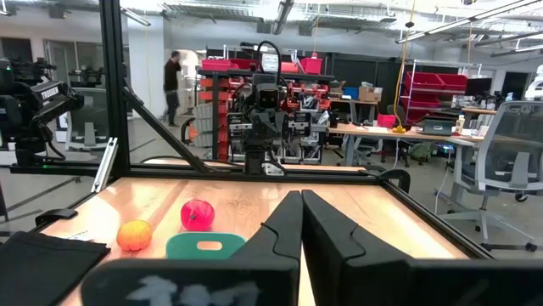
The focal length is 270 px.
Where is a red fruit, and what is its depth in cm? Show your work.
Location: (197, 211)
Edge pixels: (181, 215), (214, 215)
Apparent size = 214 - 181 = 33 px
True size ≈ 5.8 cm
Distance = focal length · true size / apparent size = 270 · 5.8 / 33 = 47.5 cm
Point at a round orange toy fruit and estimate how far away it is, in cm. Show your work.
Location: (134, 234)
Edge pixels: (134, 221), (134, 250)
Apparent size = 250 - 221 = 29 px
True size ≈ 4.4 cm
Distance = focal length · true size / apparent size = 270 · 4.4 / 29 = 41.0 cm
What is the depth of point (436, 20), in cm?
454.8
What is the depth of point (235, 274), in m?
0.034
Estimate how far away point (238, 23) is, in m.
4.823
